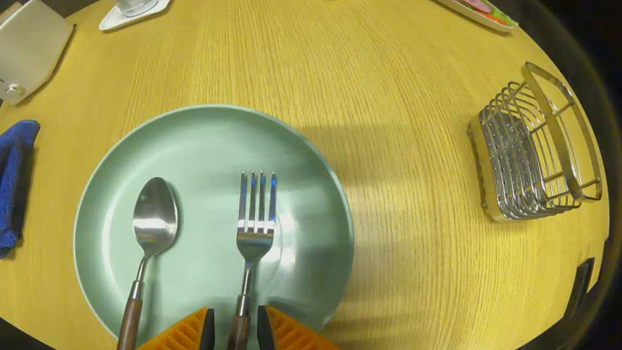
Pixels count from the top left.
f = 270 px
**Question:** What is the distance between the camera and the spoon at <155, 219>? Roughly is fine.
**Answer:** 0.15 metres

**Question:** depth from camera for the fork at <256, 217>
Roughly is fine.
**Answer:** 0.16 metres

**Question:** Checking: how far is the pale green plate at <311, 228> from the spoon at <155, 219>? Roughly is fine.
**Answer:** 0.10 metres

